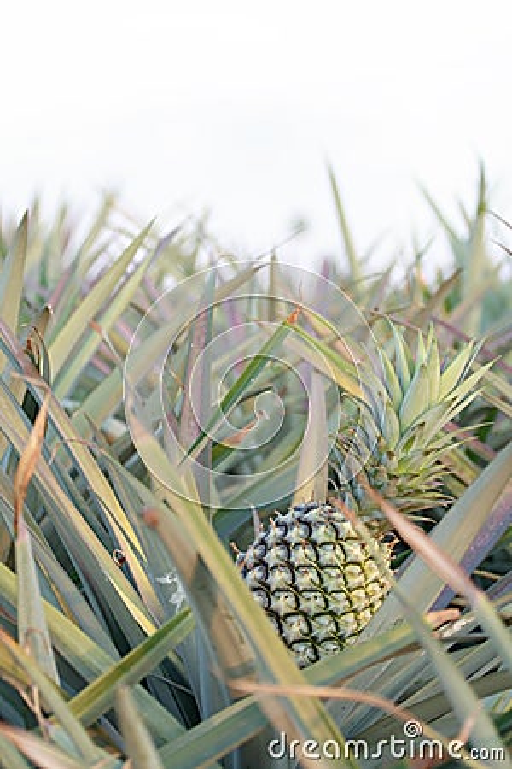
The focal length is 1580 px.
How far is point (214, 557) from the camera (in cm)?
97.6
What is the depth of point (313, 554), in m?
1.252
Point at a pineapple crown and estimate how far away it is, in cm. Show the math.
Location: (407, 422)
Edges: (366, 513), (432, 327)
Span in the image = sqrt((432 - 366)**2 + (513 - 327)**2) = 197 px
Actual span ~ 15.8 cm
Distance = focal length * actual span / span in the image = 1580 * 15.8 / 197 = 126.7 cm
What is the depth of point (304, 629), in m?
1.237
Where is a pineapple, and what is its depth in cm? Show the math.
Location: (378, 458)
Edges: (285, 643), (466, 346)
Span in the image = sqrt((466 - 285)**2 + (643 - 346)**2) = 348 px
Actual span ~ 27.7 cm
Distance = focal length * actual span / span in the image = 1580 * 27.7 / 348 = 125.8 cm
